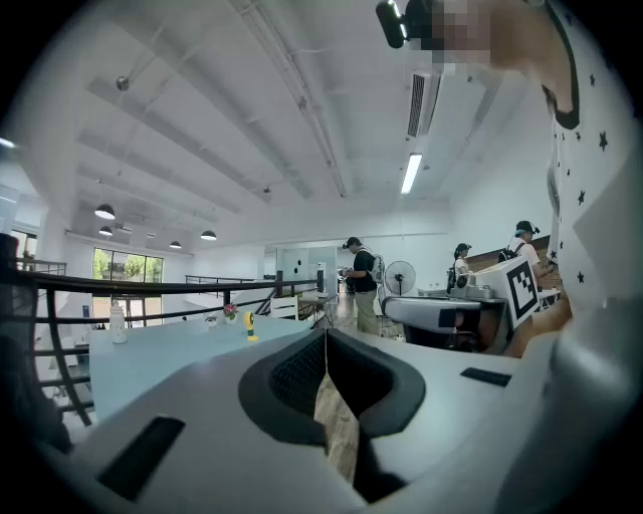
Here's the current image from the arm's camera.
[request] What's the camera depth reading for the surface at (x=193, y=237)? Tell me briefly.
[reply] From the lens, the surface at (x=193, y=237) is about 18.7 ft away.
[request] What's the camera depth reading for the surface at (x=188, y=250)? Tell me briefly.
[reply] From the lens, the surface at (x=188, y=250) is about 16.1 ft away.
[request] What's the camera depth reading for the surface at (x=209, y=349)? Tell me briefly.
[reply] From the lens, the surface at (x=209, y=349) is about 1.8 ft away.
